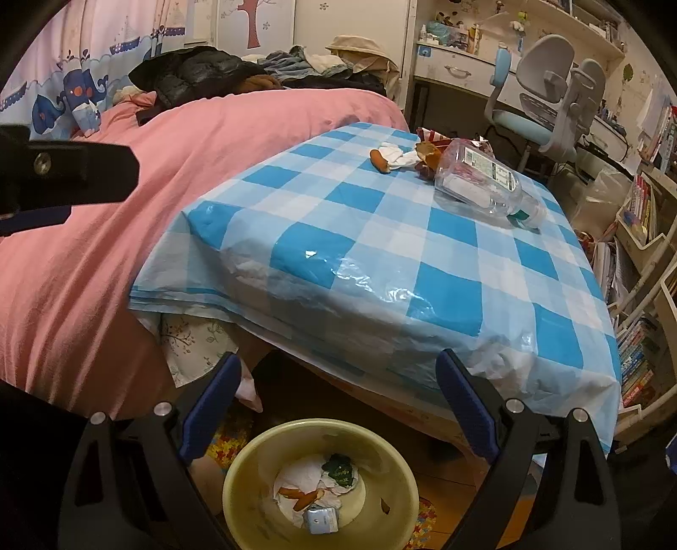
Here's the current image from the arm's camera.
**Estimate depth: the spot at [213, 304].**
26.2 cm, roughly.

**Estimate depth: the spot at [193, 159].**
28.0 cm, roughly.

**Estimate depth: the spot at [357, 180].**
30.8 cm, roughly.

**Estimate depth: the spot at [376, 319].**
18.0 cm, roughly.

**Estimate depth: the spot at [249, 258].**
20.9 cm, roughly.

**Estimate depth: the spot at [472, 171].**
24.0 cm, roughly.

